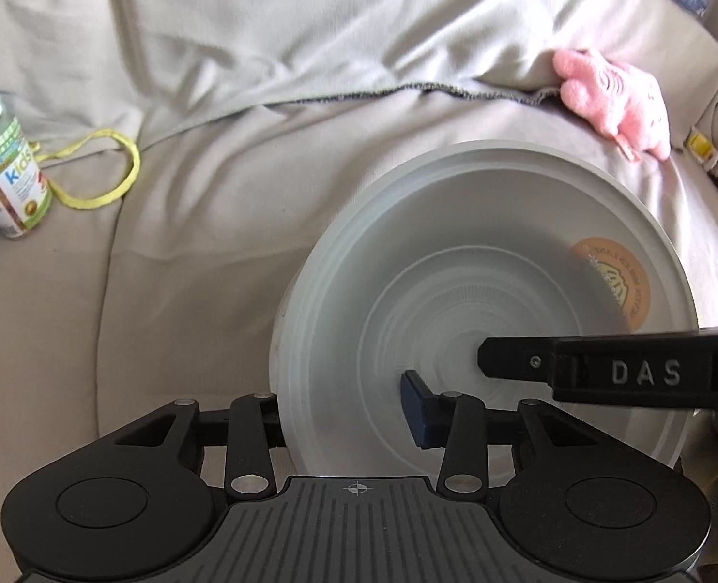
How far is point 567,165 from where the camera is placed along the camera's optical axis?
102 millimetres

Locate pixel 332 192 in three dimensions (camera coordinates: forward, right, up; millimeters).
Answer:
(299, -22, 84)

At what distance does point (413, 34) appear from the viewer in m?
0.350

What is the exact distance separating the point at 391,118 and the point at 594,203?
29.1 cm

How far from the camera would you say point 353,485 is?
6.0 cm

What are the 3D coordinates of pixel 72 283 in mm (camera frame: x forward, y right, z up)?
(265, -271, 8)

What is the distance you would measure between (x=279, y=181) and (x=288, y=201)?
0.026m

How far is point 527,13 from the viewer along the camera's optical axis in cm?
32.4

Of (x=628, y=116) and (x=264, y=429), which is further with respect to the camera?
(x=628, y=116)

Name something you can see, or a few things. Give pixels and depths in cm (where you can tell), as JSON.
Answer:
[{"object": "pink plush toy", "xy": [617, 102], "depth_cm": 36.0}, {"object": "white-capped supplement bottle", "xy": [7, 170]}]

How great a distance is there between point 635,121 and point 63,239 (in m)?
0.747

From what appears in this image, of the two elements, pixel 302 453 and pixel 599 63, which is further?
pixel 599 63

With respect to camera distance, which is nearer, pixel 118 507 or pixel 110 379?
pixel 118 507

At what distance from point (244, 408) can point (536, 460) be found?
2.92 inches

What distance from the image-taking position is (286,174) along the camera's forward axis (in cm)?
30.9

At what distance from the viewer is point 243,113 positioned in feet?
1.152

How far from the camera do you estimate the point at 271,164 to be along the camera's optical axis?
0.314 m

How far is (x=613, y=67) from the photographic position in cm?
35.3
